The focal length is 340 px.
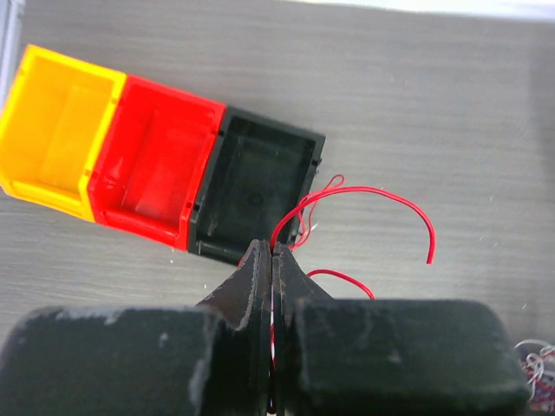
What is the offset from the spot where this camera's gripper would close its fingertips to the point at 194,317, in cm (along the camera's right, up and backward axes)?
(-0.5, 0.7, 11.5)

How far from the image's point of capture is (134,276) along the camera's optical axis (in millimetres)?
449

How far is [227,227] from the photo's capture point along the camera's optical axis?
0.455 m

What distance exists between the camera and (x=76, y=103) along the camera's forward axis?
465 millimetres

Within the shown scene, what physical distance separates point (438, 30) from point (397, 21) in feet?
0.200

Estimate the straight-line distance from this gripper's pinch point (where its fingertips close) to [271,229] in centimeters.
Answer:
30.7

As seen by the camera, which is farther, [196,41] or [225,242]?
[196,41]

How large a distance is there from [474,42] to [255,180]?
0.376 m

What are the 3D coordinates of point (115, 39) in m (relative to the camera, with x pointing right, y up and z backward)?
(-0.230, 0.241, -0.477)

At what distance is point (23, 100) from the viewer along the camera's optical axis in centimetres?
39.8

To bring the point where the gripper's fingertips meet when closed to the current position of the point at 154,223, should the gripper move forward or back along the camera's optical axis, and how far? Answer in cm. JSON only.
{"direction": "forward", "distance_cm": 26.9}

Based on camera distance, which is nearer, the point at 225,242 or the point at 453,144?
the point at 225,242

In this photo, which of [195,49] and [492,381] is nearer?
[492,381]

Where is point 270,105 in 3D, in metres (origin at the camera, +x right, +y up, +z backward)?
(-0.012, 0.145, -0.473)

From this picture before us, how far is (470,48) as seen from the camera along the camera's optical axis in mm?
487

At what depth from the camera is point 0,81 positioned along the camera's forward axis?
1.576ft

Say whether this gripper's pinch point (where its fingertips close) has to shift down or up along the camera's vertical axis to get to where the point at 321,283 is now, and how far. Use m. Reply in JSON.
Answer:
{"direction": "down", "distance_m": 0.081}

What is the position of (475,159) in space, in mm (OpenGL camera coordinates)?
(276, 71, -473)

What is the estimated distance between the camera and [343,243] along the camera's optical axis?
46.0cm

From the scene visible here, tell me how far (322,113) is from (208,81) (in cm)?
16.5

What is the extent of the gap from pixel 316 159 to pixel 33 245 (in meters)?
0.389

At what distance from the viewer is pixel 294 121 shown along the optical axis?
1.549 feet

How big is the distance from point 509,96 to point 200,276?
502mm

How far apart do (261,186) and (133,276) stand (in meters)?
0.207

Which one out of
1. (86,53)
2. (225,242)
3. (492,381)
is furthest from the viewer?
(86,53)

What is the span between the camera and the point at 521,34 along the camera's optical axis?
49.1 centimetres

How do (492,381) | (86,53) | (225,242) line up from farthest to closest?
(86,53) > (225,242) > (492,381)
